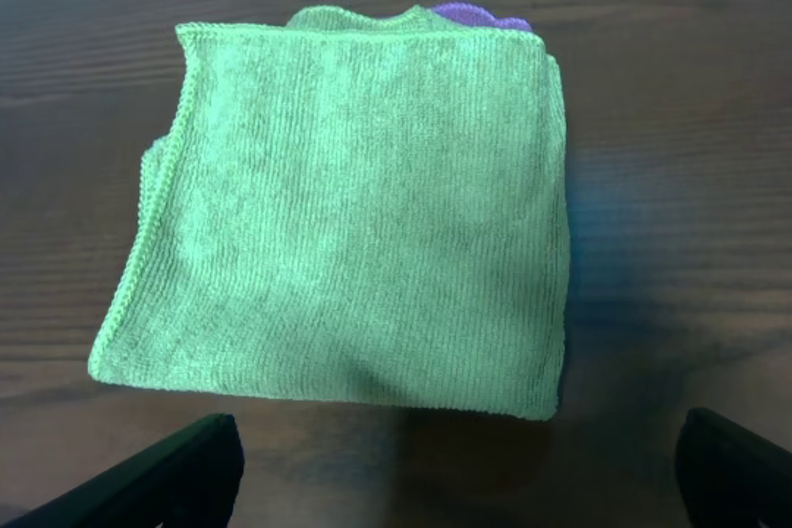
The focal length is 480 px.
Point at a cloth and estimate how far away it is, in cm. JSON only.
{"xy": [349, 261], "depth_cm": 15.8}
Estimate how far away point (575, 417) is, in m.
0.167
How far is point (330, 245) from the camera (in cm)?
16.1
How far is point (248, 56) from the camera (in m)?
0.173
